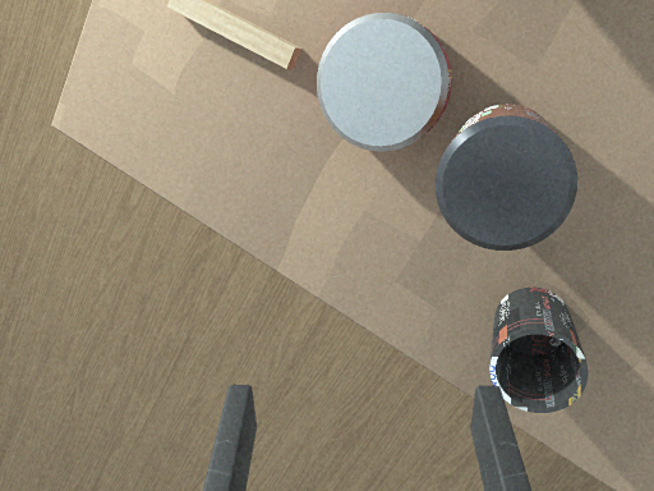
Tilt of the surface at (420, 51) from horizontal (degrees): 0
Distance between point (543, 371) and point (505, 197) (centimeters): 16.6
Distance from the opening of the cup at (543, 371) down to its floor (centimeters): 7.0
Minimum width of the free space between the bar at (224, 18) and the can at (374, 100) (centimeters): 2.4
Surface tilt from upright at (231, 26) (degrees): 89
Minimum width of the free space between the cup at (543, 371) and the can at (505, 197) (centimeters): 6.1
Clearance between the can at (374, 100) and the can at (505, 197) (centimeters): 1.5
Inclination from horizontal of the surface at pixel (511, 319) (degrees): 89
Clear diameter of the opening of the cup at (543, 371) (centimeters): 4.8
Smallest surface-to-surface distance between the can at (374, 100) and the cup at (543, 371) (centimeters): 12.6
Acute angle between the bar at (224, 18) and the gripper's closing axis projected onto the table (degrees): 26
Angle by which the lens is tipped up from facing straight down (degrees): 23
